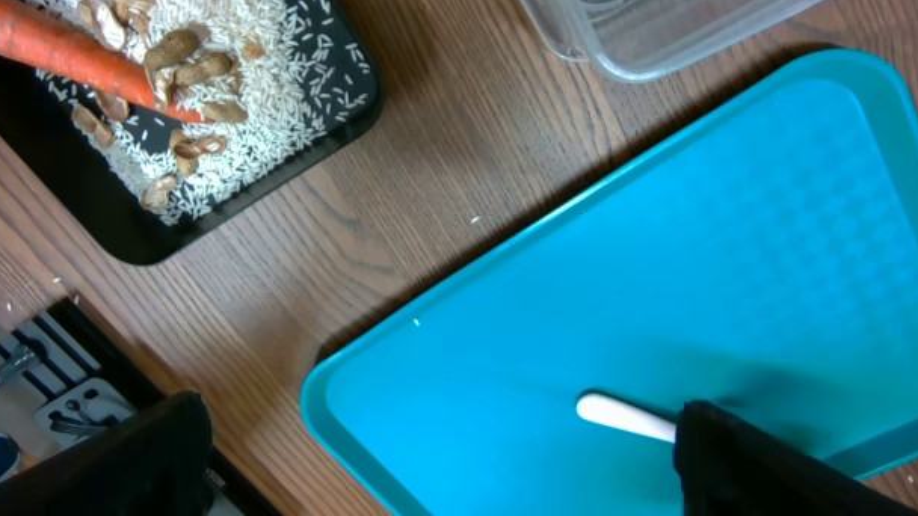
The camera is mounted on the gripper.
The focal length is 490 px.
The gap from the gripper tips to the black tray near x=0, y=86 is around 33.0 cm.
The gap from the gripper tips to the carrot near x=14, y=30 is around 30.0 cm.
